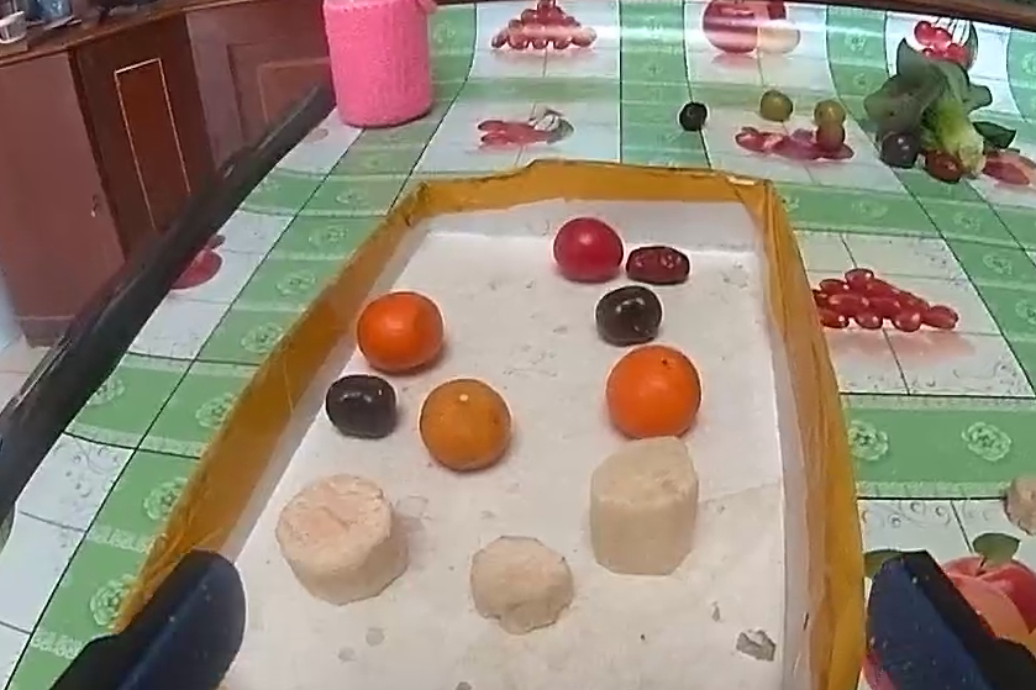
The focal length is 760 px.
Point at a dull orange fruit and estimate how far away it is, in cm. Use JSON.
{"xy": [396, 330], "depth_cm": 29.2}
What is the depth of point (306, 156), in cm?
50.3
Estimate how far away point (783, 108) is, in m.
0.54
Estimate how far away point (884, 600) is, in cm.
10.1
